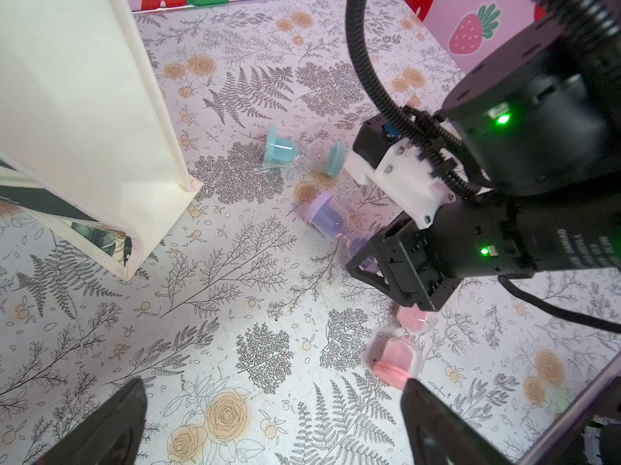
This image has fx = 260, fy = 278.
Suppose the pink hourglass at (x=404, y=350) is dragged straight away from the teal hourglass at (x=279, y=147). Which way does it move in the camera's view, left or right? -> right
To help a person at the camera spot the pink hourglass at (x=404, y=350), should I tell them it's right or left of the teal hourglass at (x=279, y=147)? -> right
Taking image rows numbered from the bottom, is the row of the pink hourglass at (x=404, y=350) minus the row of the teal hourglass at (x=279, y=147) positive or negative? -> negative
